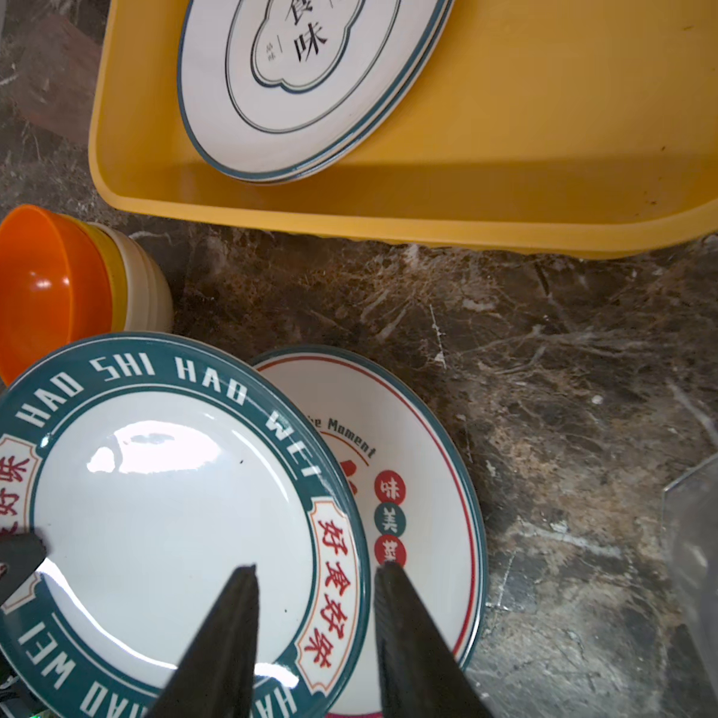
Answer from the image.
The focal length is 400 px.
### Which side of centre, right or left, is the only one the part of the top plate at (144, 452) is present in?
left

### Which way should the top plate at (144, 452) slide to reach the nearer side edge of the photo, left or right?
left

